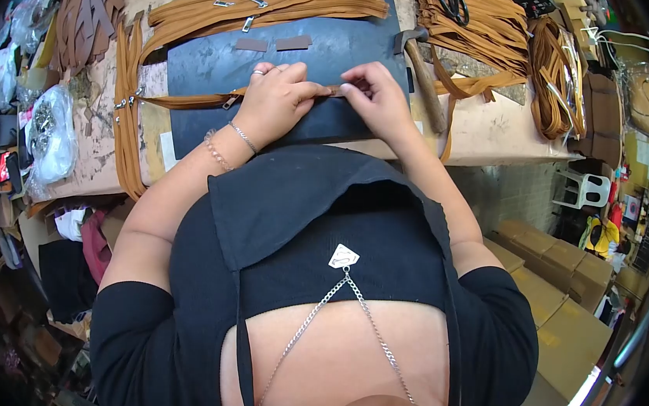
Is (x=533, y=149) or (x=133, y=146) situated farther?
(x=533, y=149)

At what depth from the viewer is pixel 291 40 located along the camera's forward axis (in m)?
0.305

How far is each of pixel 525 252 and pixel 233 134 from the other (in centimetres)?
185.5

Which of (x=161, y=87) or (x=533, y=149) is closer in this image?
(x=161, y=87)

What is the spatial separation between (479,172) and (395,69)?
1438mm

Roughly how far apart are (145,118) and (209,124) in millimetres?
139

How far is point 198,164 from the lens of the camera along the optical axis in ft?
0.870

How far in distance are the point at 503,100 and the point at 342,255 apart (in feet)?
1.891

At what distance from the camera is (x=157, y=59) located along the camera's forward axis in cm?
28.5

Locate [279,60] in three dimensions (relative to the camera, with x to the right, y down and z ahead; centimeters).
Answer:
(-6.8, -21.9, 31.7)

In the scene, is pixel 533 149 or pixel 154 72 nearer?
pixel 154 72

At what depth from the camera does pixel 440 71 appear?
1.171 feet

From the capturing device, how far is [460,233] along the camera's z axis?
30.3cm

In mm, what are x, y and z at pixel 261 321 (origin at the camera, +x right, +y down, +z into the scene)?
(-45, 87, 155)

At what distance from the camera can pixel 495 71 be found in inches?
15.83

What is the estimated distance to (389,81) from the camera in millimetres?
280

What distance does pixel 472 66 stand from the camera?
389 mm

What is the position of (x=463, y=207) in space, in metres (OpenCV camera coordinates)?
(0.210, 0.009, 0.318)

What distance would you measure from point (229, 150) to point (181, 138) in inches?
4.70

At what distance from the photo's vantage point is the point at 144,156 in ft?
1.090

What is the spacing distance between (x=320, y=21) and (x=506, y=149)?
1.770 ft
